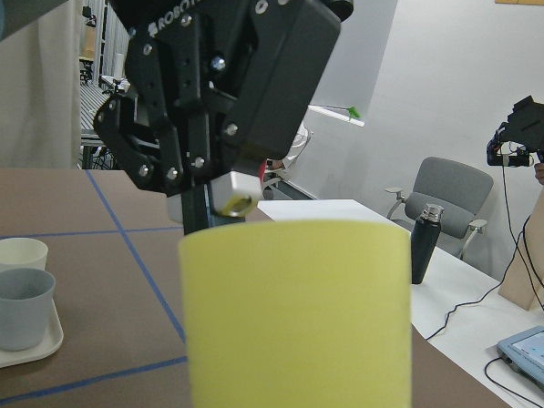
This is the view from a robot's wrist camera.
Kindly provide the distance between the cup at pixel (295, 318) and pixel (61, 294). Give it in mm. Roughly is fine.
~662 millimeters

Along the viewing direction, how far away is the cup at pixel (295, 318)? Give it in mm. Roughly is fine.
Depth: 107 millimeters.

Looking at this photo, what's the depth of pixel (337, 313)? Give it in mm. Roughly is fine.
Estimated at 108 millimeters.

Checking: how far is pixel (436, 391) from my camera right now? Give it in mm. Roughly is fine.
About 631 millimeters from the camera.

